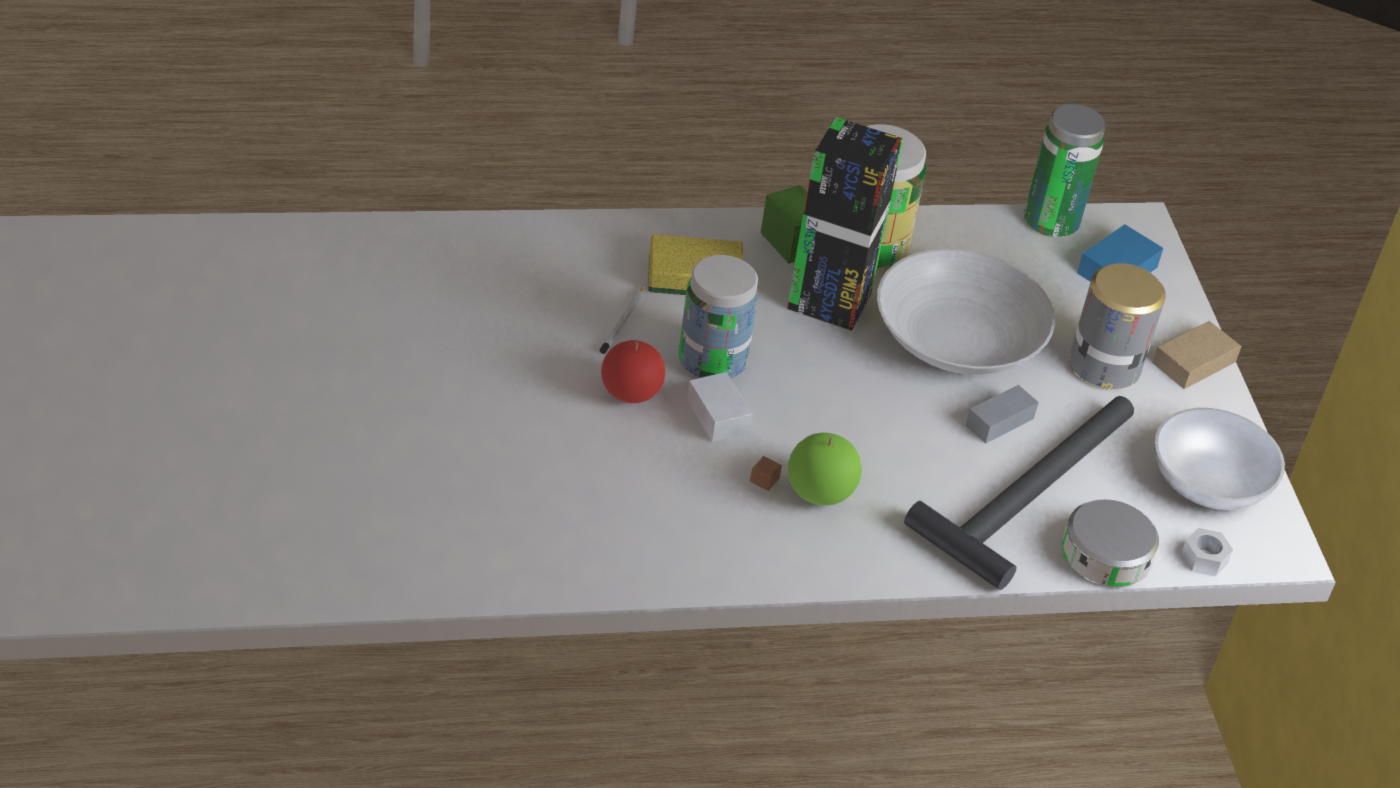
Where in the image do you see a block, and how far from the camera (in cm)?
[1001,413], 221.4 cm

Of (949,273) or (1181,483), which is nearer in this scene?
(1181,483)

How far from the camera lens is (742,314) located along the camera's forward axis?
218.0 cm

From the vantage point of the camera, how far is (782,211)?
92.79 inches

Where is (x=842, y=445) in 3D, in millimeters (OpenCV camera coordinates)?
(131, 47, 2104)

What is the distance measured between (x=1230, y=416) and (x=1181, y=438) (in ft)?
0.17

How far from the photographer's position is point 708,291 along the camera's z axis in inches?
85.21

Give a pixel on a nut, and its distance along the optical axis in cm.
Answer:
[1208,544], 213.6 cm

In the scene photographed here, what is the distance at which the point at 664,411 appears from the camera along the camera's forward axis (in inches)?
86.66

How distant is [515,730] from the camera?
301.7cm

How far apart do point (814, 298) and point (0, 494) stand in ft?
2.65

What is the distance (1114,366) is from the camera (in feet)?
7.42

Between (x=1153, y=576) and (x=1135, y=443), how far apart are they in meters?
0.17

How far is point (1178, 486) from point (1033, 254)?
37.8cm

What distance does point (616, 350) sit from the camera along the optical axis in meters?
2.18

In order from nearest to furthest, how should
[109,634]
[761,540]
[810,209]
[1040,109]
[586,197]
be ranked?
[109,634] → [761,540] → [810,209] → [586,197] → [1040,109]

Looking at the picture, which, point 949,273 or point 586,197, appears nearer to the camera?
point 949,273

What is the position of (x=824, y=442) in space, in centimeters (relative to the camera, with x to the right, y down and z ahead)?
(11.5, 4.5, 210.2)

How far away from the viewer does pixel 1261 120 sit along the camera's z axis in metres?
4.20
